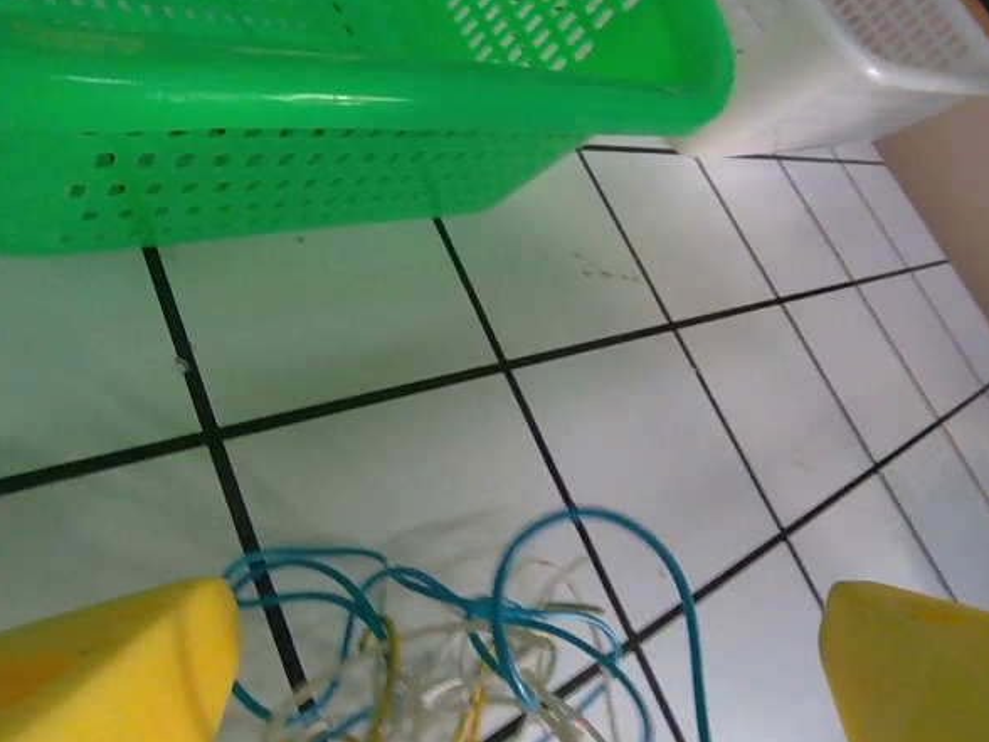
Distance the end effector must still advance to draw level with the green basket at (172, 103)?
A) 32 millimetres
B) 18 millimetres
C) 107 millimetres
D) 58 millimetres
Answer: A
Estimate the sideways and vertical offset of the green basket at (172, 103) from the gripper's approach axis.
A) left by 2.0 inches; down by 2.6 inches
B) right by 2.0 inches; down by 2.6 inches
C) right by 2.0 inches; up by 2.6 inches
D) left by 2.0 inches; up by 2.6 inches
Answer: D
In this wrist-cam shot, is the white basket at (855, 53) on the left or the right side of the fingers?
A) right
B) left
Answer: A
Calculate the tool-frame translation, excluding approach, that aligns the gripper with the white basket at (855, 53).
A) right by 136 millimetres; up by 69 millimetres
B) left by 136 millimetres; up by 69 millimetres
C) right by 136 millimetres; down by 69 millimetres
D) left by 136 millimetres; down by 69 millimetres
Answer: A
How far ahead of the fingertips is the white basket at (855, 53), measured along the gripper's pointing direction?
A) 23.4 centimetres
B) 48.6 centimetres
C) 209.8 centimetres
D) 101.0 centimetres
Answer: A
